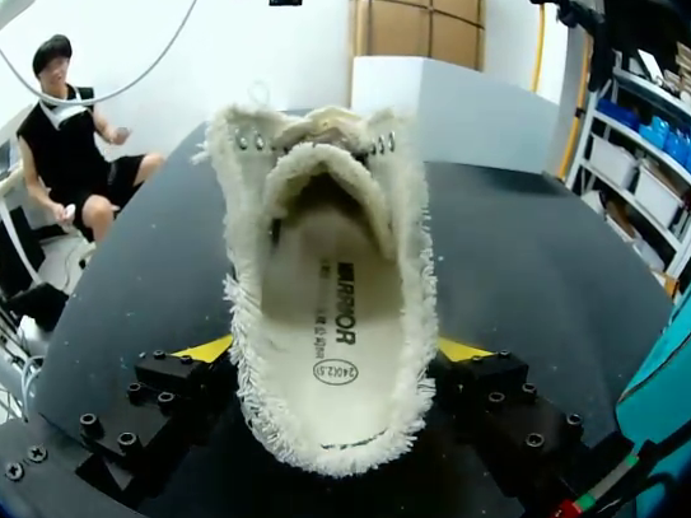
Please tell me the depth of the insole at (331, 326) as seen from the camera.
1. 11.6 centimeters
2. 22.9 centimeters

1.

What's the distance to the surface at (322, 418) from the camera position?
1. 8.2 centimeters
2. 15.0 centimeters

1.

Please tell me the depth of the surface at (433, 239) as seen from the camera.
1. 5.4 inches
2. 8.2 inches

2.

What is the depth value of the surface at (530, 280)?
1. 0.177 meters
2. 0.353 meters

1.

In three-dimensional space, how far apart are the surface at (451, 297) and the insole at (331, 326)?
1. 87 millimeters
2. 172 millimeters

1.

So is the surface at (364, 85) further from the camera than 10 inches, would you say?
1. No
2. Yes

2.

